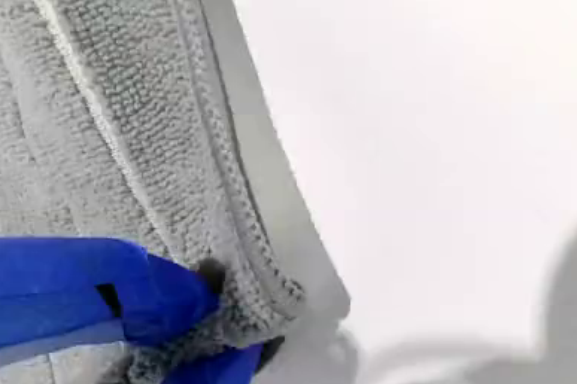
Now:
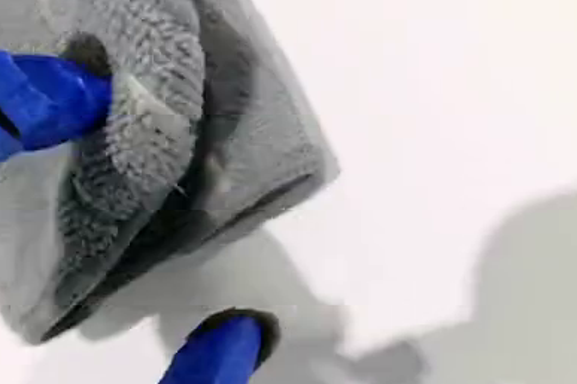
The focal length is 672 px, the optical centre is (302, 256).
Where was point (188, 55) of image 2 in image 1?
moved
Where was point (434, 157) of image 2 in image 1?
out of view
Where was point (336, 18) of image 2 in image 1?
out of view
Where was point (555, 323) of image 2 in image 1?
out of view
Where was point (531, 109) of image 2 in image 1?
out of view
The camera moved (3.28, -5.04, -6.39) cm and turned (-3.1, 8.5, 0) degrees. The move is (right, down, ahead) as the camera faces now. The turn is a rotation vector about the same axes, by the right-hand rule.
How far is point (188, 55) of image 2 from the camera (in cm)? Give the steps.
In image 1: it moved, so can't triangulate
Depth: about 12.8 cm
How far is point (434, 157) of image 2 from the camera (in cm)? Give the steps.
In image 1: out of view, so can't triangulate
Depth: about 15.1 cm
